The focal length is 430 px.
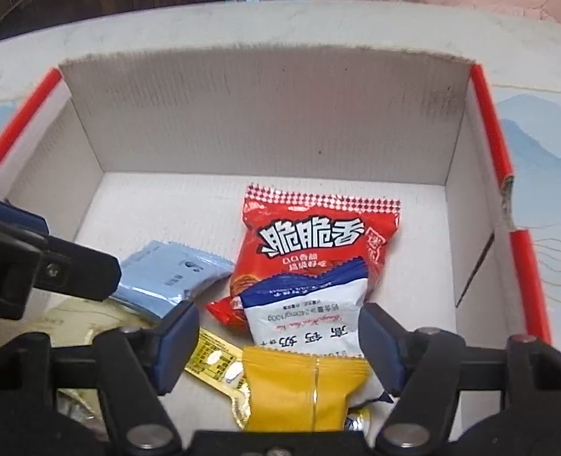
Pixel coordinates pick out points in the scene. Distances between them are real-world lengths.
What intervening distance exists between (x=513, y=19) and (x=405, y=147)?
0.36 metres

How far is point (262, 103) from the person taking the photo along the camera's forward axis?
0.896ft

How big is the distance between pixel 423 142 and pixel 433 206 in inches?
1.84

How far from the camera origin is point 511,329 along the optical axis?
14.8cm

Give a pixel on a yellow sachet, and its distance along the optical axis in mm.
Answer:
[306, 396], 176 mm

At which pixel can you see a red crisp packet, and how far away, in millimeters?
(319, 244), 252 millimeters

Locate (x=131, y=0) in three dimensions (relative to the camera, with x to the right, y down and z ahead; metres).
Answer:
(-0.369, -0.558, 0.929)

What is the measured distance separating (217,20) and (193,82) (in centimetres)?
28.2

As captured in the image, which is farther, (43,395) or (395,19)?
(395,19)

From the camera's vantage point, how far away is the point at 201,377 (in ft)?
0.73

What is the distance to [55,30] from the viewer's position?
1.805 feet

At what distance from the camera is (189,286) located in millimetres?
232

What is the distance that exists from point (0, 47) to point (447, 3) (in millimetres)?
725

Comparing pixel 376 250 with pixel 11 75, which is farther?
pixel 11 75

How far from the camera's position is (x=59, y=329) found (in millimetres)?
207

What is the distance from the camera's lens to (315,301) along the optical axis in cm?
20.5

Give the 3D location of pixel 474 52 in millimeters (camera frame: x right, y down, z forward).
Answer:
(211, -189, 414)

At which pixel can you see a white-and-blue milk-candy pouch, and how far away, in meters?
(306, 308), 0.205 meters

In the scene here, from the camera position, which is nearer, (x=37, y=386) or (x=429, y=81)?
(x=37, y=386)

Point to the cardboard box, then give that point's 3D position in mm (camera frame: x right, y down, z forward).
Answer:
(265, 116), at (-10, -73, 280)

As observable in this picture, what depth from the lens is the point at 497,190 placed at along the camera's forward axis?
0.583 feet
